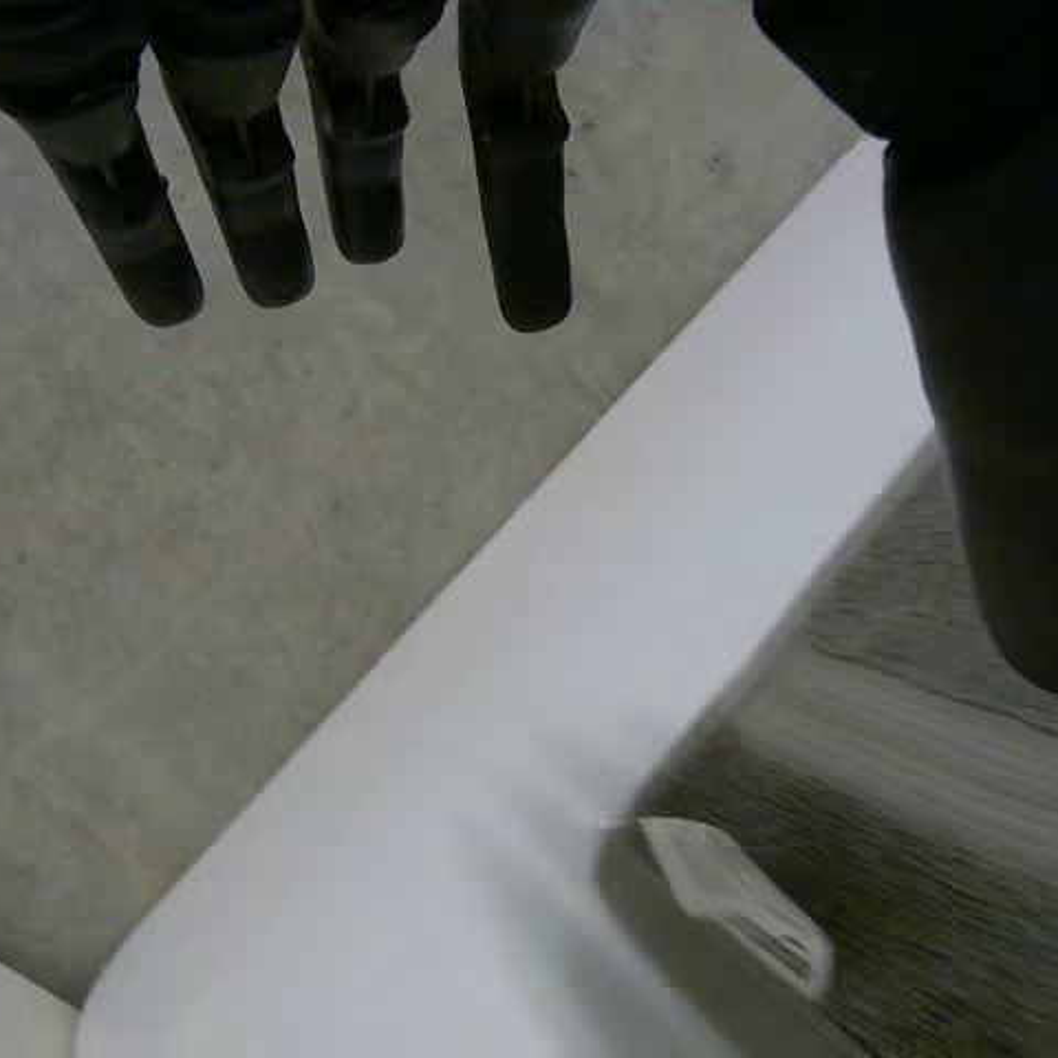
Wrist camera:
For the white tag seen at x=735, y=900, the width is 1.9 cm.
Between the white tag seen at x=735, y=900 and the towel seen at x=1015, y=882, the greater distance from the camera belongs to the white tag.
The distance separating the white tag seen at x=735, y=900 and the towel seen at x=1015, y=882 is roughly 7.6 cm.
